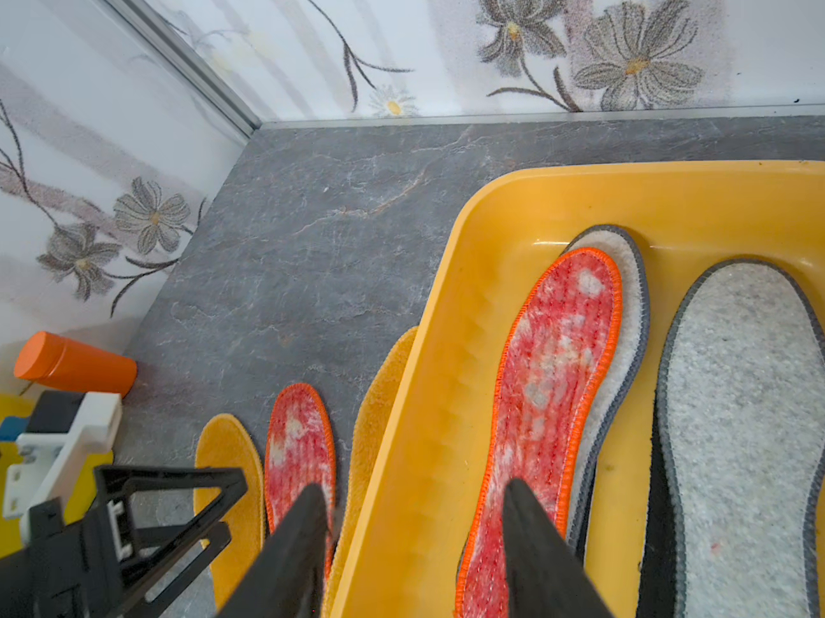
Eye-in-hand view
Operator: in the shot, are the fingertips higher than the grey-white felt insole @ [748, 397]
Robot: no
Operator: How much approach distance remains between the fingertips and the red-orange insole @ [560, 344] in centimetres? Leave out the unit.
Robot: 17.6
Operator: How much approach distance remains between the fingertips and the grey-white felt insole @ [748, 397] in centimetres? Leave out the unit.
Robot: 12.2
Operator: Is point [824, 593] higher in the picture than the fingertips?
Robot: no
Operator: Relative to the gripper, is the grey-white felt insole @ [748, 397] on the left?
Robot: no
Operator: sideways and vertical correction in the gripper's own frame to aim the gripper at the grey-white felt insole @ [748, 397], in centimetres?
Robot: right by 18.8, down by 7.9
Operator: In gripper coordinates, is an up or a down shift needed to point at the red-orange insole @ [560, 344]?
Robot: down
